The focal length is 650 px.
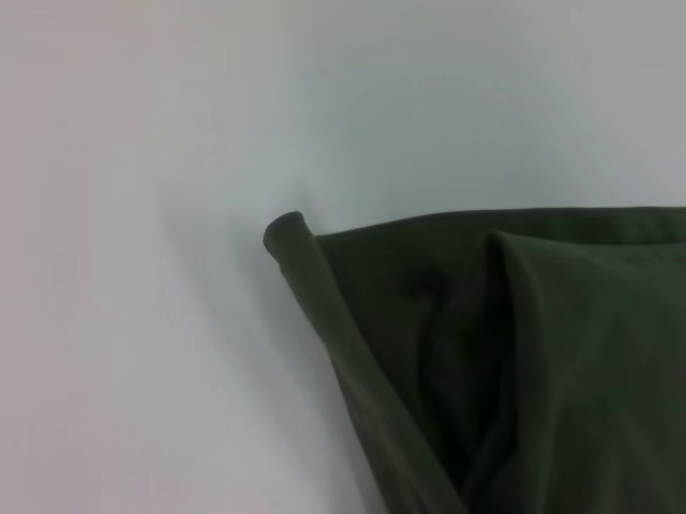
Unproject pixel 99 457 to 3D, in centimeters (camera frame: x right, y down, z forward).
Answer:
(-6.5, 5.4, 18.2)

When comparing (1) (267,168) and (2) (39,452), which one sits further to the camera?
(1) (267,168)

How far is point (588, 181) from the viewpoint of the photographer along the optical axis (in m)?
0.29

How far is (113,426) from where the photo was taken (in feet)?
0.61

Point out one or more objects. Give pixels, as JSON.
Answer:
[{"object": "shirt", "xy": [515, 365]}]

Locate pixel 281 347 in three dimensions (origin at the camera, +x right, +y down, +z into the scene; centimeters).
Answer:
(-1.8, 2.8, 21.1)

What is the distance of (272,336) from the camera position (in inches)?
8.34

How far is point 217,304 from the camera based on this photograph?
0.687ft

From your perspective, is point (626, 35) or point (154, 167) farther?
point (626, 35)

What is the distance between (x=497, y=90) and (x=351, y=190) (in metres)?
0.10

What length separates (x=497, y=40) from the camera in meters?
0.30

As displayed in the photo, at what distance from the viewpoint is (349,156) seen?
0.822 feet

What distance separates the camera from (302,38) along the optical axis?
0.26 metres

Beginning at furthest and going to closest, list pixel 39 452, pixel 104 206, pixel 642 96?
pixel 642 96, pixel 104 206, pixel 39 452

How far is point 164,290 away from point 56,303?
0.102 feet

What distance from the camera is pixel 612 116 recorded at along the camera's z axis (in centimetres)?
31.3

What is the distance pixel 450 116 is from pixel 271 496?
16.9 centimetres

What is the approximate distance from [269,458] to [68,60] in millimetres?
149
